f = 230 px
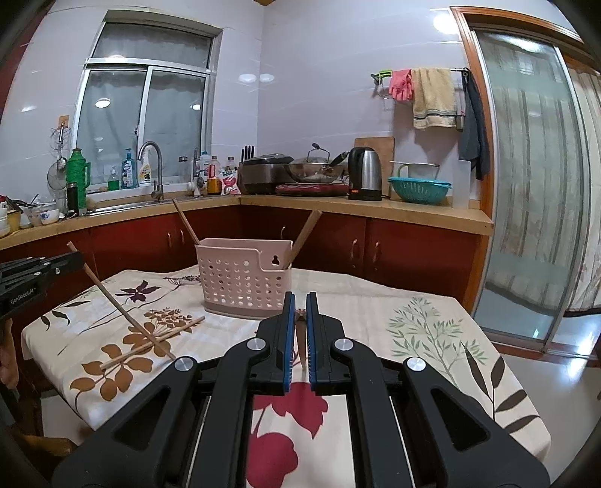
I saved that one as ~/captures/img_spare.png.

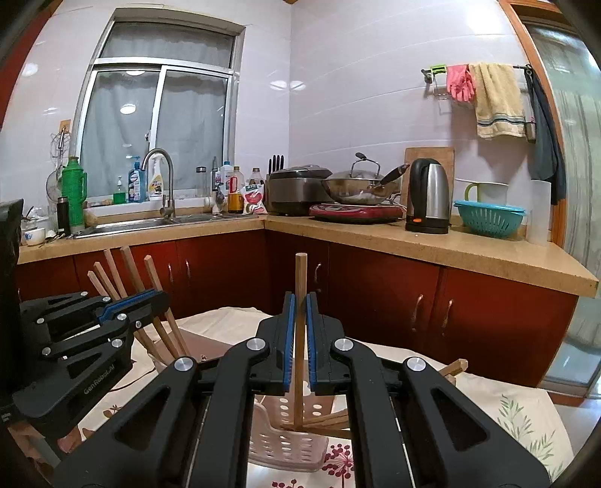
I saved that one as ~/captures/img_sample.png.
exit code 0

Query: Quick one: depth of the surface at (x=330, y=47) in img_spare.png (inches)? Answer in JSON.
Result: {"answer_in": 48.1}
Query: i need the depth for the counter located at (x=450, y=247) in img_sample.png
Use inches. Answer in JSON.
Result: {"answer_in": 17.7}
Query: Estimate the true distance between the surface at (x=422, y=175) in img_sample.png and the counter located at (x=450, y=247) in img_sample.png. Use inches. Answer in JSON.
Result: {"answer_in": 10.0}
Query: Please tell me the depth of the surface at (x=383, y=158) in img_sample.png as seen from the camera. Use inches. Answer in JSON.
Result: {"answer_in": 43.9}
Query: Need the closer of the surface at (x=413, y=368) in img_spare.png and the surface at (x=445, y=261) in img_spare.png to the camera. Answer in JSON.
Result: {"answer": "surface at (x=413, y=368) in img_spare.png"}
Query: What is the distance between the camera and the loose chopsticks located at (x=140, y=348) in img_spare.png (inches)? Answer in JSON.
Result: {"answer_in": 11.8}
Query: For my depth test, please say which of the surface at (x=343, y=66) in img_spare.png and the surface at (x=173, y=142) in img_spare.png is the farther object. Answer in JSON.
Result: {"answer": "surface at (x=173, y=142) in img_spare.png"}
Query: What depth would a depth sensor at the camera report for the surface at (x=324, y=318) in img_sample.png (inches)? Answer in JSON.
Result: {"answer_in": 3.9}
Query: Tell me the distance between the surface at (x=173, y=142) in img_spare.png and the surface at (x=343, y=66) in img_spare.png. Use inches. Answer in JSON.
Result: {"answer_in": 54.1}
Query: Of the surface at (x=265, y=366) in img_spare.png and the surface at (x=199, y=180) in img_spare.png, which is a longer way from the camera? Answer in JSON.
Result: {"answer": "surface at (x=199, y=180) in img_spare.png"}
